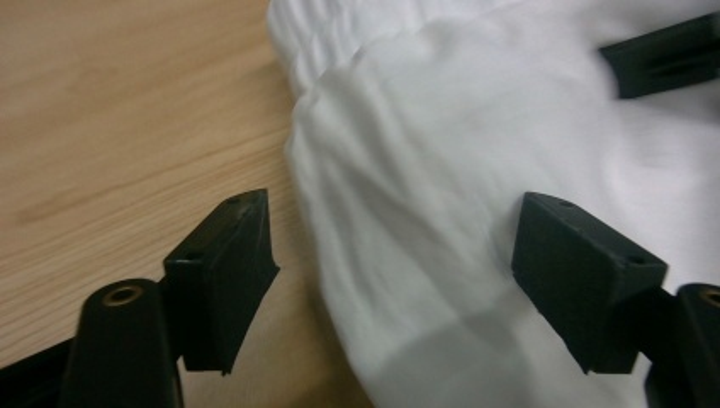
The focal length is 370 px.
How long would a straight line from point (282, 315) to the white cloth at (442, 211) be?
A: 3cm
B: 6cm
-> B: 6cm
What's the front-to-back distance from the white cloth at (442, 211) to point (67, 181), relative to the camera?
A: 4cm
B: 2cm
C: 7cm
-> A: 4cm
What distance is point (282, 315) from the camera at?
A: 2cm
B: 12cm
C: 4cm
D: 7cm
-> B: 12cm
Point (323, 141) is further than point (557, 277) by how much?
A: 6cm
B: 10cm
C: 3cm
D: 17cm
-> C: 3cm
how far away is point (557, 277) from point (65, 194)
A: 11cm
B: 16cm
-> B: 16cm
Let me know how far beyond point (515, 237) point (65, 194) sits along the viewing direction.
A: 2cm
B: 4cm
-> B: 4cm
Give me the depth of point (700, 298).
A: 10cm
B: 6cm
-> B: 6cm
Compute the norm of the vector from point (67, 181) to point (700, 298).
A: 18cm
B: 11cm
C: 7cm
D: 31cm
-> A: 18cm
